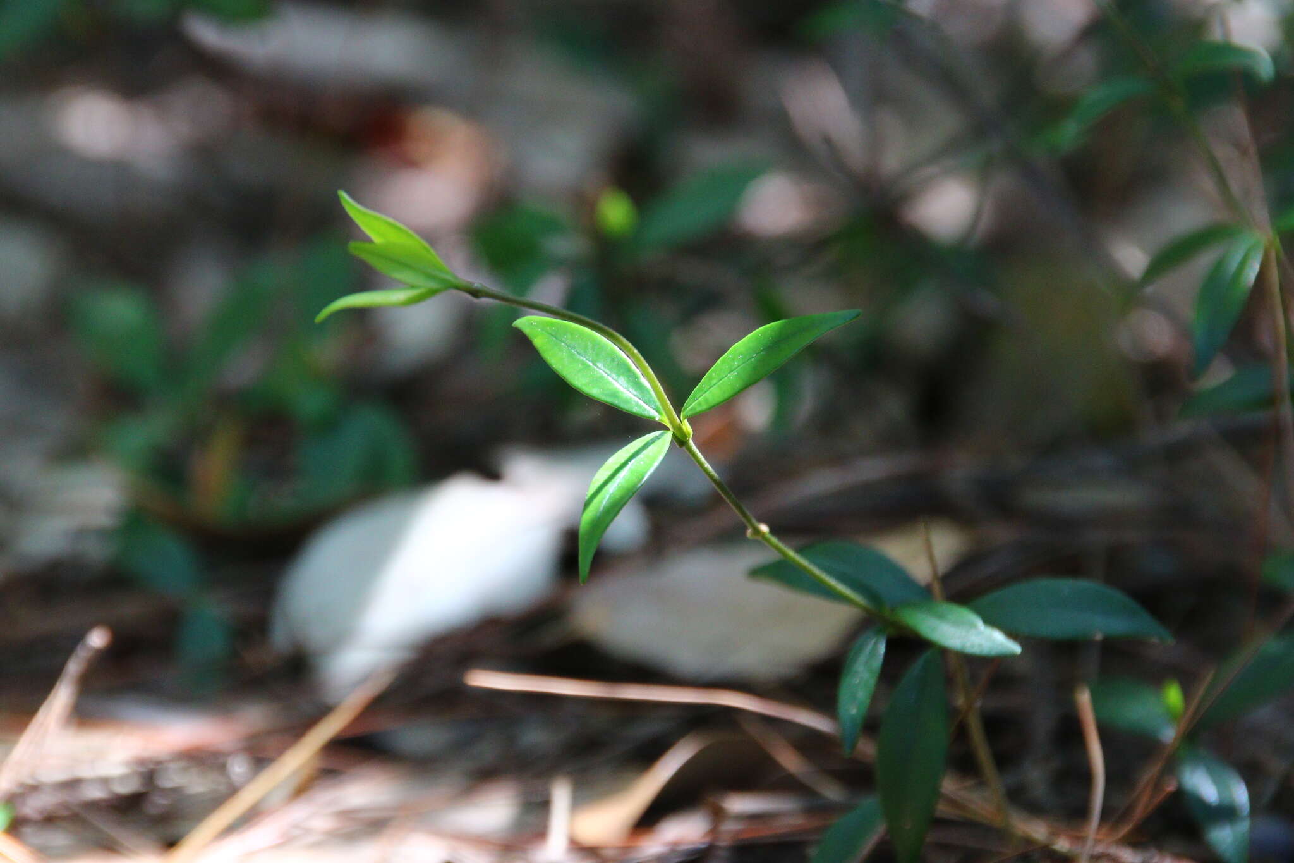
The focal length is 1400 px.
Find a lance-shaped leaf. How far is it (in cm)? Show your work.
Pixel: (1068, 609)
Edges: (972, 602), (1171, 635)
Apparent size = √((1171 − 972)² + (635 − 602)²) = 202 px
True size ≈ 3.3 cm
Distance = focal length × true size ÷ apparent size = 1400 × 3.3 ÷ 202 = 22.9 cm
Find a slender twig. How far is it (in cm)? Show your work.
Pixel: (971, 705)
Edges: (922, 519), (1007, 835)
Apparent size = √((1007 − 922)² + (835 − 519)²) = 327 px
True size ≈ 5.6 cm
Distance = focal length × true size ÷ apparent size = 1400 × 5.6 ÷ 327 = 24.0 cm
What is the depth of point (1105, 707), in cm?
25.6
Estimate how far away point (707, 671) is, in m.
0.309
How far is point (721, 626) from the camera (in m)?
0.320
